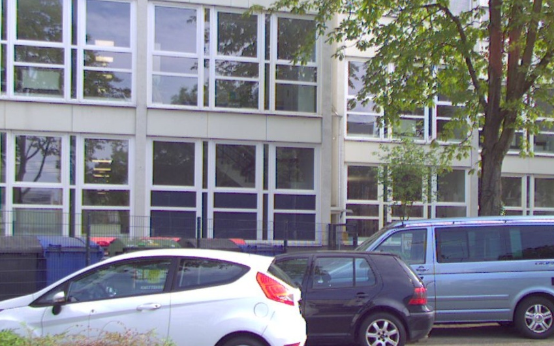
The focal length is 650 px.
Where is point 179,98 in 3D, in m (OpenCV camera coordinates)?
(-3.43, -2.50, 23.00)

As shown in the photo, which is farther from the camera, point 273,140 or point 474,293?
point 273,140

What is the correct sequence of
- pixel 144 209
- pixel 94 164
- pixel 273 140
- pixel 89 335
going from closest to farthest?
pixel 89 335 < pixel 144 209 < pixel 273 140 < pixel 94 164

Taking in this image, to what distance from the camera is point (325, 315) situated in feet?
28.4

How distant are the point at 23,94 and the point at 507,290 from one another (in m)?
13.1

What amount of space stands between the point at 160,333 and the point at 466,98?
12.4 m

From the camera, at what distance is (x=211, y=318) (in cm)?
648

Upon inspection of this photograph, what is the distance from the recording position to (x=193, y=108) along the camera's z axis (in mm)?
18521

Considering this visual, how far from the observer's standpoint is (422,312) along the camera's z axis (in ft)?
28.1

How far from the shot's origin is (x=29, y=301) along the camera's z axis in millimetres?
6611

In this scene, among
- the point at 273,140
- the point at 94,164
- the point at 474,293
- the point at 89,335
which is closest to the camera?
the point at 89,335

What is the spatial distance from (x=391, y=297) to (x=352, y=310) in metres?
0.53

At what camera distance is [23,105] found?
1727cm

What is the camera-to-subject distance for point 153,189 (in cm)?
1807

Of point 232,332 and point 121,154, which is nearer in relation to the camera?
point 232,332

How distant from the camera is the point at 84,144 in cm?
1965

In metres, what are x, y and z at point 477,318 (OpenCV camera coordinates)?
(3.28, 2.29, 10.59)

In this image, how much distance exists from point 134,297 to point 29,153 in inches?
671

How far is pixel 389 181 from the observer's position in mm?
20853

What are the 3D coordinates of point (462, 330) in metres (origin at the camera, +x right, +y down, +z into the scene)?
(3.21, 2.63, 11.15)

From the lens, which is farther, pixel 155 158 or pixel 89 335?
pixel 155 158

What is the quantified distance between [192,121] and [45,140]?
4935 millimetres

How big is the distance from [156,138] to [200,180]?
165 cm
